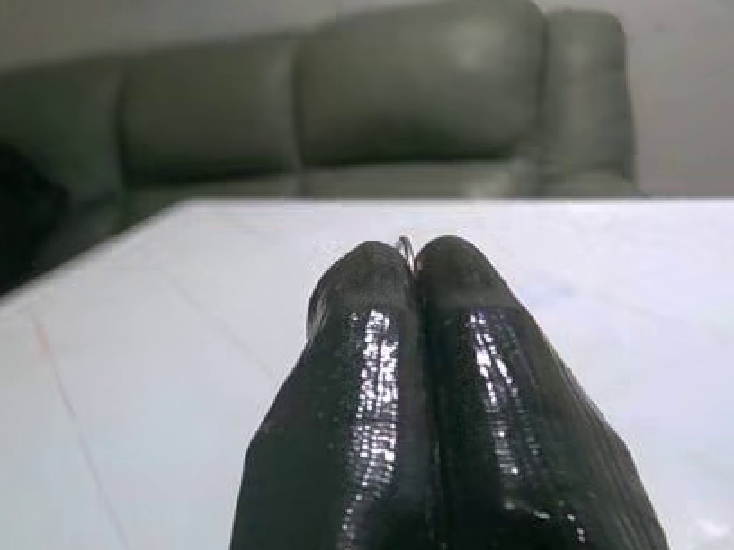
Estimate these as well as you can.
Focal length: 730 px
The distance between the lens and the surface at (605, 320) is 463 mm.
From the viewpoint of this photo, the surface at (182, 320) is 534 mm away.
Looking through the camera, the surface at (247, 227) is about 808 mm away.
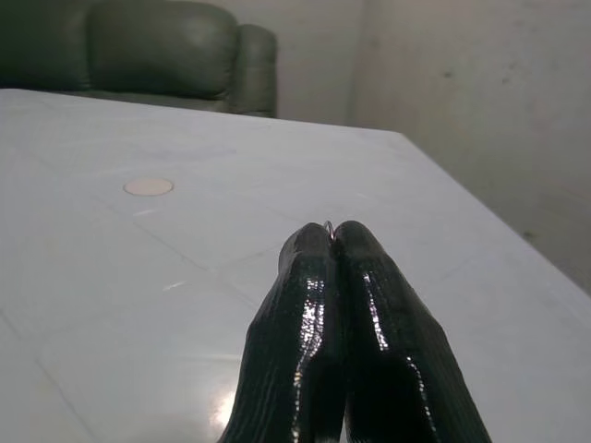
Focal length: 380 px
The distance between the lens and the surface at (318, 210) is 392 mm.
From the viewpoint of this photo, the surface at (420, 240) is 357 mm away.
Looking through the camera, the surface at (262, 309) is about 70 mm away.
